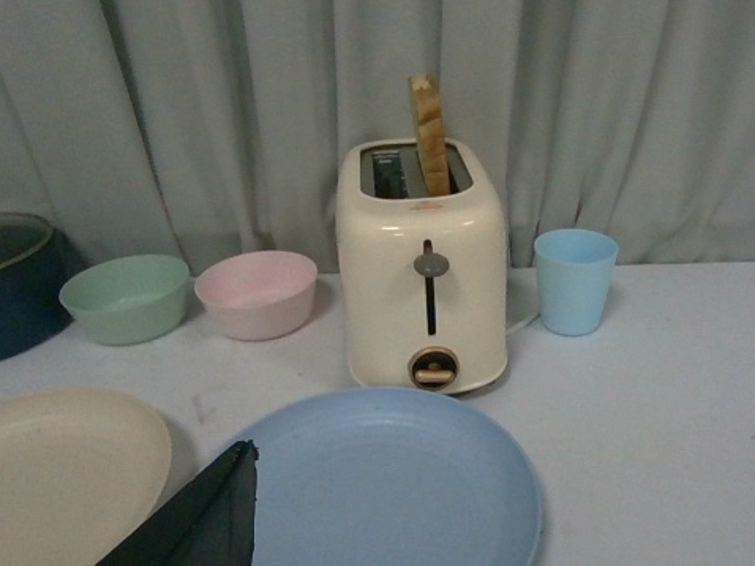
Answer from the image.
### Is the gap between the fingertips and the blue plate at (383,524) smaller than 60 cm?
Yes

